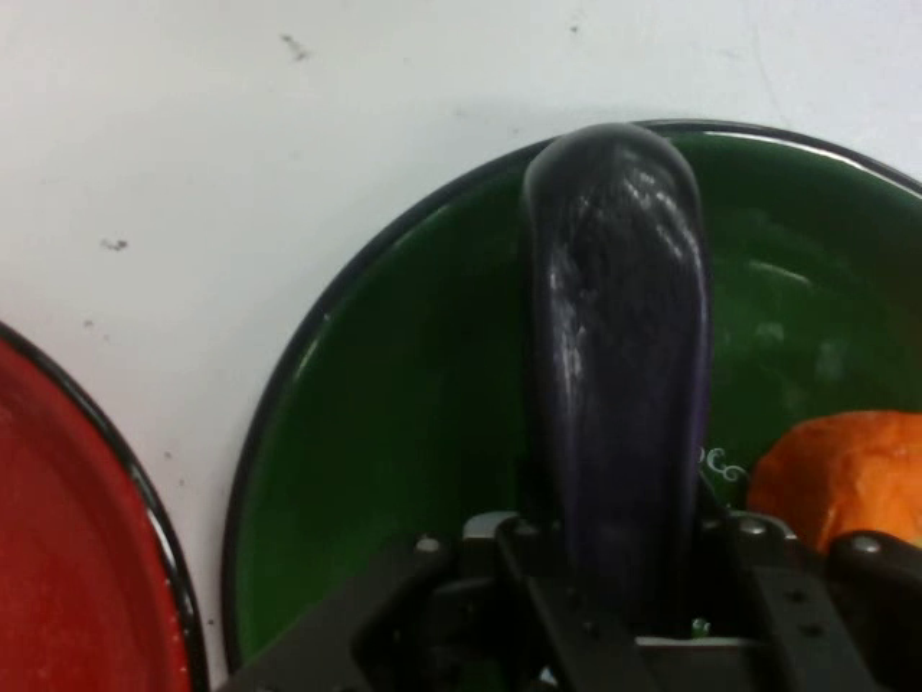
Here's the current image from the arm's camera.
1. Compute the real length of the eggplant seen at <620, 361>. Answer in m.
I'd say 0.09 m.
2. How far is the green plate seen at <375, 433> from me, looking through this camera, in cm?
Around 24 cm.
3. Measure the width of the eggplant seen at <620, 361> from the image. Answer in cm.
Probably around 3 cm.
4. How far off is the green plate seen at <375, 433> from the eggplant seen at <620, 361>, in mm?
They're about 101 mm apart.
